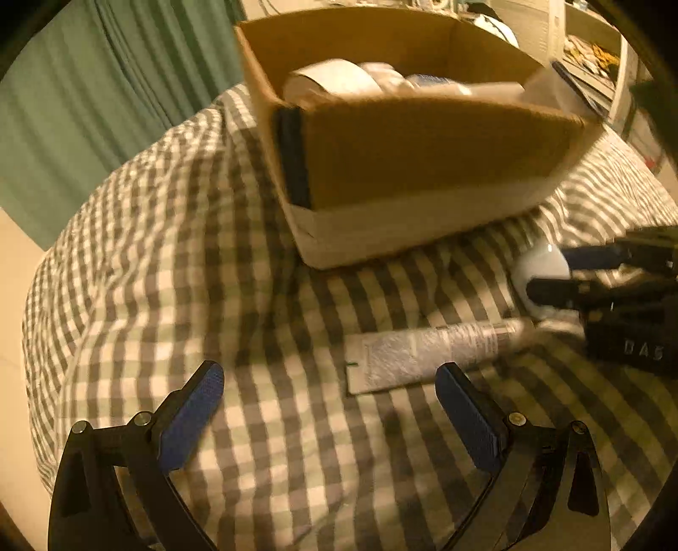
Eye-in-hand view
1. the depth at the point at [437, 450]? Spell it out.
ten centimetres
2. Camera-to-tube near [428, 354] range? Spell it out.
thirteen centimetres
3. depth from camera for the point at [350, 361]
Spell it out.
fourteen centimetres
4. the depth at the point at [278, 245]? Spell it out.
sixteen centimetres
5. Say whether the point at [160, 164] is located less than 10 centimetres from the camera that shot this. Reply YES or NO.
NO
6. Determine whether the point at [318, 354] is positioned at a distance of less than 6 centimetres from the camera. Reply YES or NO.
NO
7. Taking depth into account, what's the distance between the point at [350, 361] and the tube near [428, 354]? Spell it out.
four centimetres
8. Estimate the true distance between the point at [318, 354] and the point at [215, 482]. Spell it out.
nine centimetres
